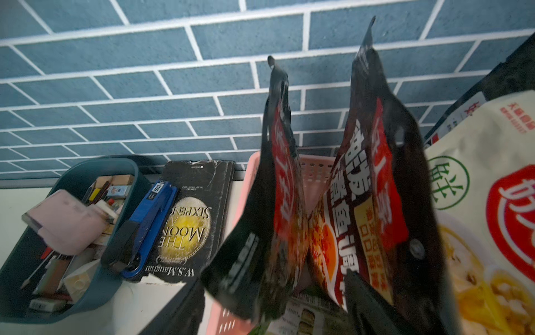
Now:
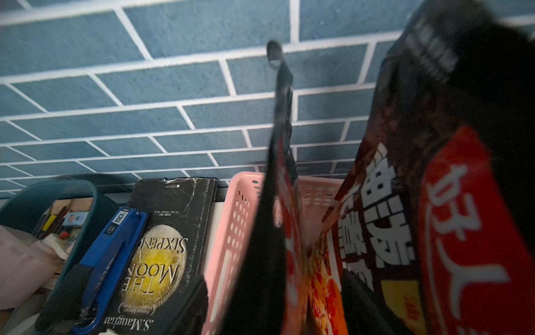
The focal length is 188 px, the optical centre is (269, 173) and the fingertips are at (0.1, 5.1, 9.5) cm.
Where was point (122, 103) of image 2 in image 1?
[172, 93]
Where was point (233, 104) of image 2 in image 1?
[256, 95]
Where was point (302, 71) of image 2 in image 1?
[310, 71]
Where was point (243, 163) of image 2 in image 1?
[258, 147]
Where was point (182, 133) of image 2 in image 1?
[213, 119]
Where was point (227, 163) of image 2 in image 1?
[244, 147]
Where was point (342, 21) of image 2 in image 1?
[338, 37]
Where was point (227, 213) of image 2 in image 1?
[245, 189]
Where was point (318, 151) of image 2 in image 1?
[320, 137]
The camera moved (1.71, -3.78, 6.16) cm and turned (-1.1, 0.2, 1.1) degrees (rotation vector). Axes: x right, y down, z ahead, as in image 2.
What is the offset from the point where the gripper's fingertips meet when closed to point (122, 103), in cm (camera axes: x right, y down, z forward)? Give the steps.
Same point in image 1: (172, 93)
Lens distortion: small
Corrected for the turn = (172, 93) rotated by (1.1, -0.2, -1.1) degrees = (169, 90)
Disparity in x = 169 − 122 = 47 px
Pixels from centre = 169 − 269 = -100 px
Depth = (focal length × move right − pixels from centre × move ahead) ÷ disparity = (188 × 1.71 − (-100) × 6.16) ÷ 47 = (321.48 − (-616)) ÷ 47 = 937.48 ÷ 47 = 19.9 cm
Right of the camera ≈ -15.7 cm
Down from the camera ≈ -7.0 cm
From the fingertips = (right, down, depth) − fingertips = (-15.7, -7.0, 19.9) − (0.1, 5.1, 9.5) = (-15.8, -12.1, 10.4) cm
Would the fingertips close on that exact spot? no
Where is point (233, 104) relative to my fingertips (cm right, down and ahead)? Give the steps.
Same point in image 1: (256, 95)
Lens distortion: small
Corrected for the turn = (256, 95) rotated by (1.1, -0.2, -1.1) degrees = (254, 91)
Disparity in x = 254 − 233 = 21 px
Pixels from centre = 254 − 269 = -15 px
Depth = (focal length × move right − pixels from centre × move ahead) ÷ disparity = (188 × 1.71 − (-15) × 6.16) ÷ 21 = (321.48 − (-92.4)) ÷ 21 = 413.88 ÷ 21 = 19.7 cm
Right of the camera ≈ -3.8 cm
Down from the camera ≈ -6.8 cm
From the fingertips = (right, down, depth) − fingertips = (-3.8, -6.8, 19.7) − (0.1, 5.1, 9.5) = (-3.9, -11.9, 10.2) cm
Would the fingertips close on that exact spot? no
